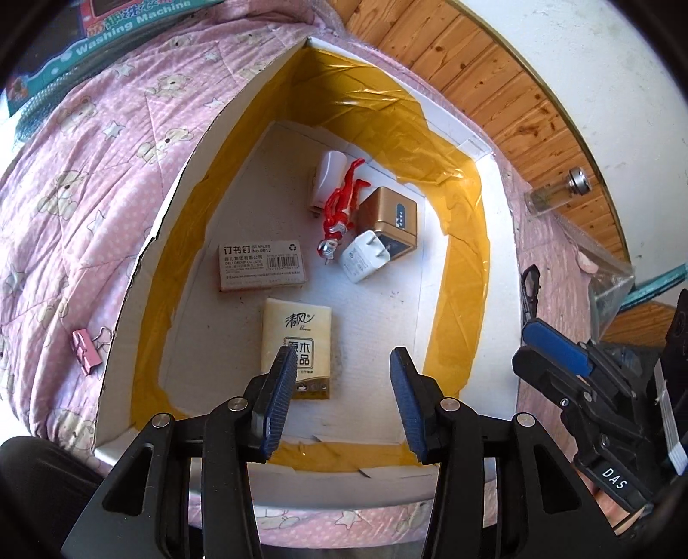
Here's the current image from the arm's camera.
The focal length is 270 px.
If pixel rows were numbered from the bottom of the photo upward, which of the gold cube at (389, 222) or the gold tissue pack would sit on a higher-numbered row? the gold cube
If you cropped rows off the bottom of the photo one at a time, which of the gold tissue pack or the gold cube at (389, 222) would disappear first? the gold tissue pack
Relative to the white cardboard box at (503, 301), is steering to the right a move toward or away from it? toward
